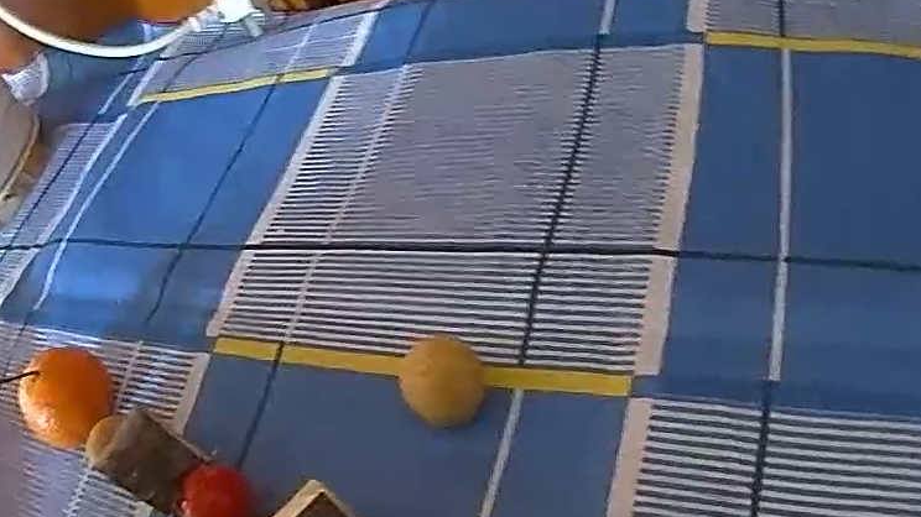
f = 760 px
The tan ball at pixel column 441, row 377 has a width of 26 millimeters.
The tan ball at pixel column 441, row 377 is at a depth of 229 millimeters.
The tan ball at pixel column 441, row 377 and the red fruit at pixel column 213, row 489 are 83 millimeters apart.
